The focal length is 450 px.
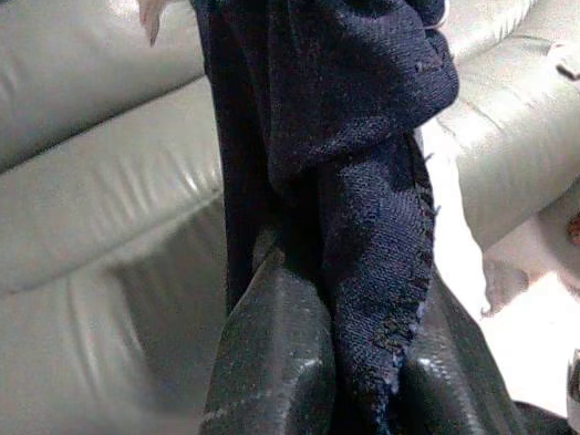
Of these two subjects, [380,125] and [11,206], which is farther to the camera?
[11,206]

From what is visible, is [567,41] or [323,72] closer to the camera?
[323,72]

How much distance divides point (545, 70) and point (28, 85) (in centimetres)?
78.5

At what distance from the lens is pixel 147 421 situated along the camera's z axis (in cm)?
50.0

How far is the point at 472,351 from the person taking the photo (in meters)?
0.061

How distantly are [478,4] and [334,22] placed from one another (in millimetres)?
812

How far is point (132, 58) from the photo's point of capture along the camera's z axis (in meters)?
0.769

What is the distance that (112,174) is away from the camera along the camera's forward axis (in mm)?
632

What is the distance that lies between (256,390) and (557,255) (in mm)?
935

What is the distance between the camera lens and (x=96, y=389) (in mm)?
462

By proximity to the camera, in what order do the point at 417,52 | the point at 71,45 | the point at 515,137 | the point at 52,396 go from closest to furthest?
the point at 417,52 → the point at 52,396 → the point at 515,137 → the point at 71,45

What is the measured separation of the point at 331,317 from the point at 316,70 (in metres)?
0.038

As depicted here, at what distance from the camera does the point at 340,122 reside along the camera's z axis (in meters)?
0.068

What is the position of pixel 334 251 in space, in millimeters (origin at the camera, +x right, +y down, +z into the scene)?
(7, 5, 66)

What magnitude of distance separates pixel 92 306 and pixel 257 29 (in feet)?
1.545

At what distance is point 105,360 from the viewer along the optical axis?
1.521 feet

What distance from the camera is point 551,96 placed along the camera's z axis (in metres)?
0.598

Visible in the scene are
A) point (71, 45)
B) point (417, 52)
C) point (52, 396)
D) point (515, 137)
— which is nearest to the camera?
point (417, 52)

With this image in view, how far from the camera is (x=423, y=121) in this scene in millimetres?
66

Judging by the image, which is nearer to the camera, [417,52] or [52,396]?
[417,52]

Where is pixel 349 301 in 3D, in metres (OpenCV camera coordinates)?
(0.008, 0.012, 0.064)

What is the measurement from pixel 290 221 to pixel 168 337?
431 millimetres

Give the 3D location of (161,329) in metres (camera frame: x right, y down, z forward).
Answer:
(-0.134, 0.116, 0.474)
